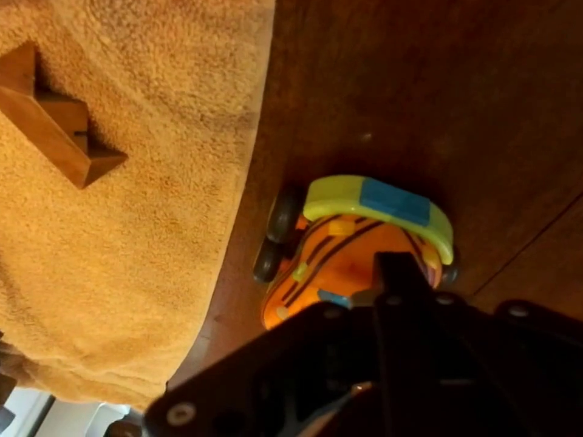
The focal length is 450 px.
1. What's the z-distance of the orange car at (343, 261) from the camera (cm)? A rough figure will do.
19
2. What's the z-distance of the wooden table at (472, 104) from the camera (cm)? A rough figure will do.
17
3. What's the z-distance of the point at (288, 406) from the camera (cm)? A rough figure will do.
10
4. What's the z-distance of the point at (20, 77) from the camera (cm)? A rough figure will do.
18
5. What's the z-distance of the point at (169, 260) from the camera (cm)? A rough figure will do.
30
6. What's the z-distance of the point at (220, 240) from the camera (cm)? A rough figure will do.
27
